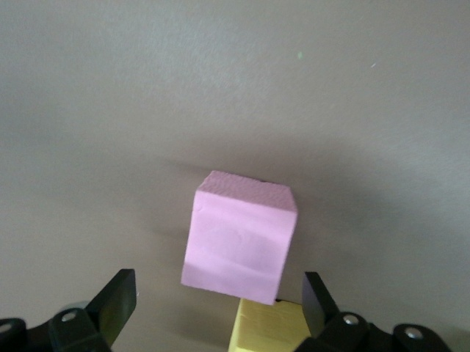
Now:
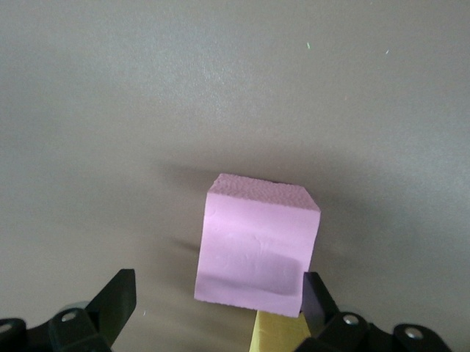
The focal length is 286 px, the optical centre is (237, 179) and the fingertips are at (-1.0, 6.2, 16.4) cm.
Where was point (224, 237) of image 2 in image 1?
[209, 230]
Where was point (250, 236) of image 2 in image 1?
[233, 231]
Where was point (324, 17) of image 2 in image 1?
[316, 29]
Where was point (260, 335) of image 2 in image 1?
[241, 319]
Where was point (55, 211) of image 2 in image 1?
[59, 197]
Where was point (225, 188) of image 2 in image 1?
[214, 186]
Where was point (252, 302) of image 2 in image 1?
[233, 290]
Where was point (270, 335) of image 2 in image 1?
[250, 319]
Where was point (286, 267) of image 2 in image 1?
[264, 260]
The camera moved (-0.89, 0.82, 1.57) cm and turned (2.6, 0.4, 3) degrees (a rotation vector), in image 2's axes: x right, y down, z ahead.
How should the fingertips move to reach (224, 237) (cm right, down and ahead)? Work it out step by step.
Match in image 1: (209, 230)
Lens distortion: small
Without the rotation = (209, 230) rotated by (-2.6, -0.4, -3) degrees = (210, 245)
Shift in x = 210 − 224 = -14 px
Pixels from centre = 210 − 237 = -27 px
Depth = (focal length × move right − pixels from centre × move ahead) ÷ shift = (286 × (-0.89) − (-27) × 1.57) ÷ (-14) = (-254.54 − (-42.39)) ÷ (-14) = -212.15 ÷ (-14) = 15.2 cm
Right of the camera = (x − centre x) × depth ÷ focal length = (224 − 237) × 15.2 ÷ 286 = -0.7 cm
Down from the camera = (y − centre y) × depth ÷ focal length = (237 − 179) × 15.2 ÷ 286 = 3.1 cm
From the fingertips = (right, down, depth) − fingertips = (-0.7, 3.1, 15.2) − (-1.0, 6.2, 16.4) = (0.3, -3.1, -1.2) cm
Would closing now pinch that exact spot? no
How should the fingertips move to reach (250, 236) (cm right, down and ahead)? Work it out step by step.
Match in image 1: (233, 231)
Lens distortion: small
Without the rotation = (233, 231) rotated by (-2.6, -0.4, -3) degrees = (234, 245)
Shift in x = 234 − 250 = -16 px
Pixels from centre = 234 − 237 = -3 px
Depth = (focal length × move right − pixels from centre × move ahead) ÷ shift = (286 × (-0.89) − (-3) × 1.57) ÷ (-16) = (-254.54 − (-4.71)) ÷ (-16) = -249.83 ÷ (-16) = 15.6 cm
Right of the camera = (x − centre x) × depth ÷ focal length = (250 − 237) × 15.6 ÷ 286 = 0.7 cm
Down from the camera = (y − centre y) × depth ÷ focal length = (236 − 179) × 15.6 ÷ 286 = 3.1 cm
From the fingertips = (right, down, depth) − fingertips = (0.7, 3.1, 15.6) − (-1.0, 6.2, 16.4) = (1.7, -3.1, -0.8) cm
Would closing now pinch that exact spot? no
